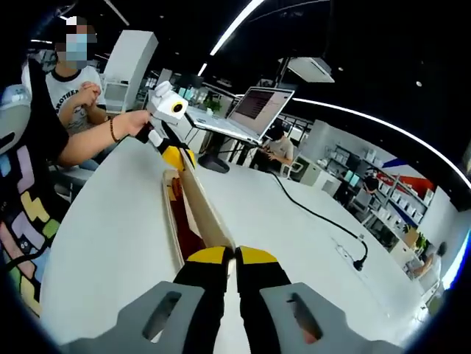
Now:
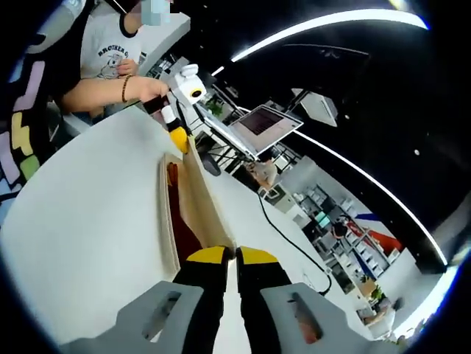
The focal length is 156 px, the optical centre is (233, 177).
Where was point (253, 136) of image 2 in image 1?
[251, 121]
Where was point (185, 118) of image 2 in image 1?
[176, 133]
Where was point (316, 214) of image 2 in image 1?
[345, 175]
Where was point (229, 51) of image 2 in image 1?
[206, 47]
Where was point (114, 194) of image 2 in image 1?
[126, 225]
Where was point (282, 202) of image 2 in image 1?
[308, 172]
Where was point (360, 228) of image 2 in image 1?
[390, 176]
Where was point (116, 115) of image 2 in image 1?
[113, 152]
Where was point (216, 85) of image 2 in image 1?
[207, 83]
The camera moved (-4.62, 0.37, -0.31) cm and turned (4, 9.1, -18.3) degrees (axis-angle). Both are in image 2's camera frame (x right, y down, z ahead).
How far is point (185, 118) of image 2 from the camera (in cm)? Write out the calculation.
In image 1: (176, 133)
Lens distortion: too large to triangulate
Depth ~ 33.0 cm
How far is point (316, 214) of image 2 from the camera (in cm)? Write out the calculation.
In image 1: (345, 175)
Lens distortion: too large to triangulate
Depth ~ 324.1 cm
